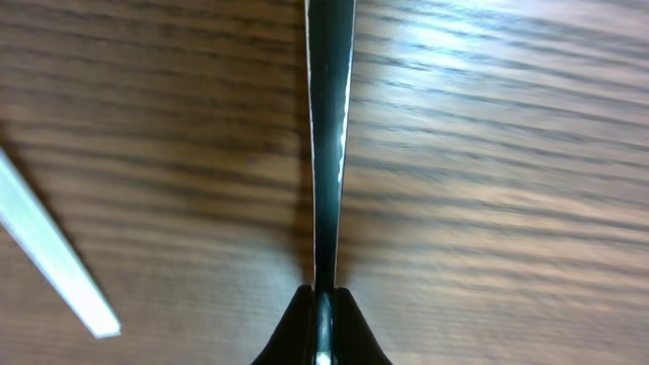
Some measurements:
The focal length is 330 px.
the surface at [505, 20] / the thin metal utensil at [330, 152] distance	48 millimetres
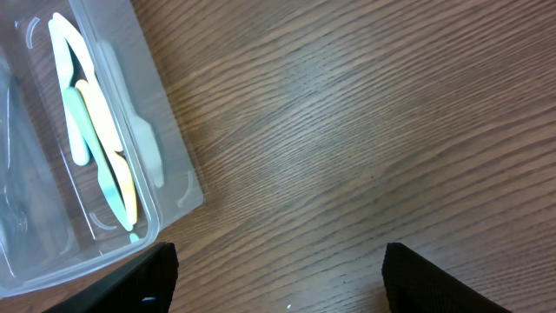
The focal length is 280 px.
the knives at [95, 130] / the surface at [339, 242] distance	292 millimetres
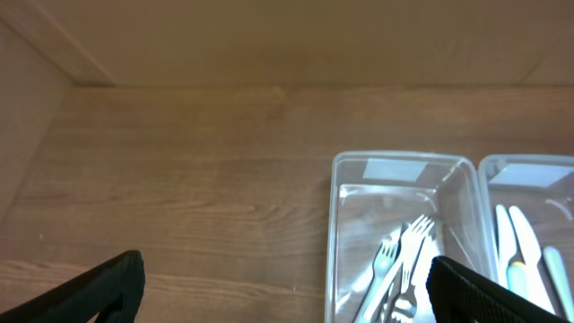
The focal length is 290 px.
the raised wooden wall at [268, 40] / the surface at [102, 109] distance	397 millimetres
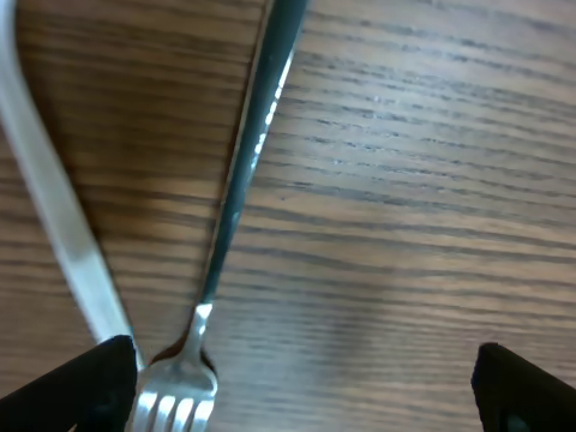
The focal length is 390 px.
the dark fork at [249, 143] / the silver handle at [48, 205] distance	62 millimetres
